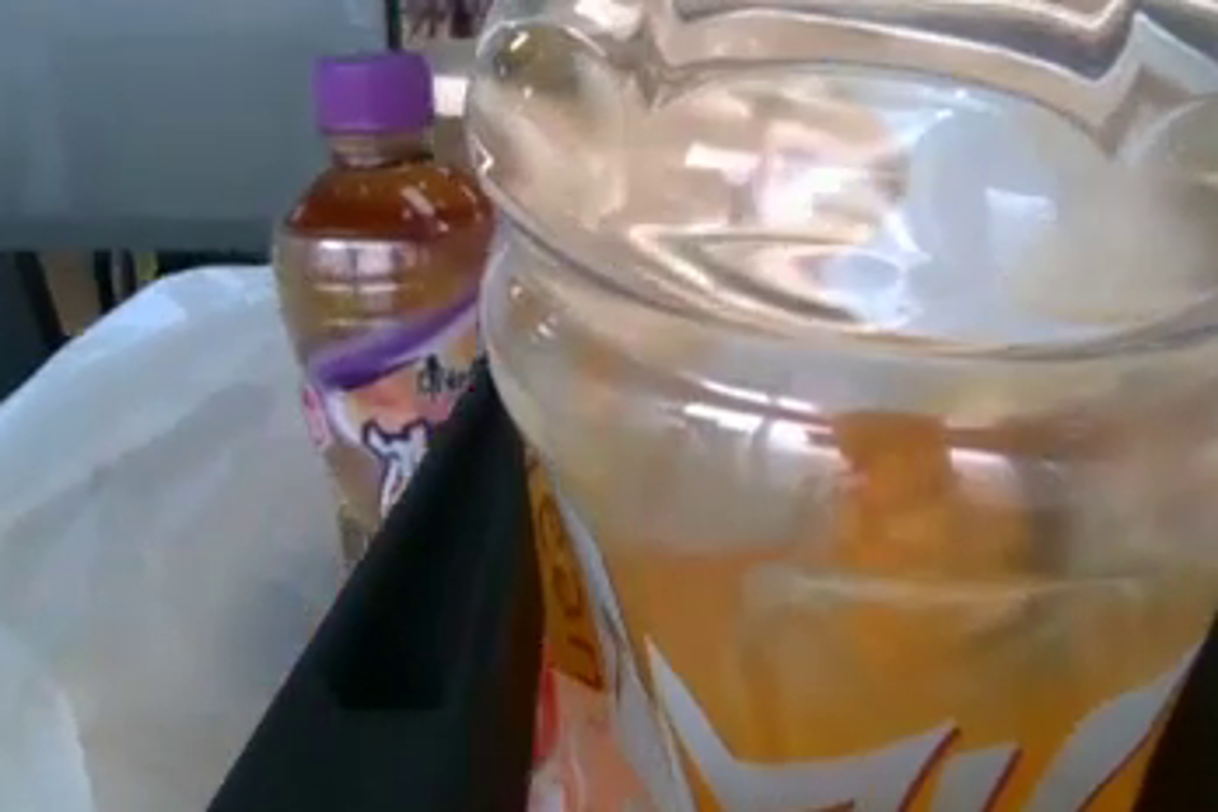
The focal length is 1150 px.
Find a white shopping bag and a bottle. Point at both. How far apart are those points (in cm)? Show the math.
White shopping bag: at (22, 638), depth ≈ 30.6 cm
Bottle: at (390, 225), depth ≈ 29.0 cm
Gap across the image ≈ 15.0 cm
Depth gap = 30.6 − 29.0 = 1.6 cm
Straight-line distance = √(gap across the image² + depth gap²) = √(15.0² + 1.6²) = 15.1 cm
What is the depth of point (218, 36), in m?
0.532
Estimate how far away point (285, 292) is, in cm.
29.8
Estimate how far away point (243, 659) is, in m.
0.390
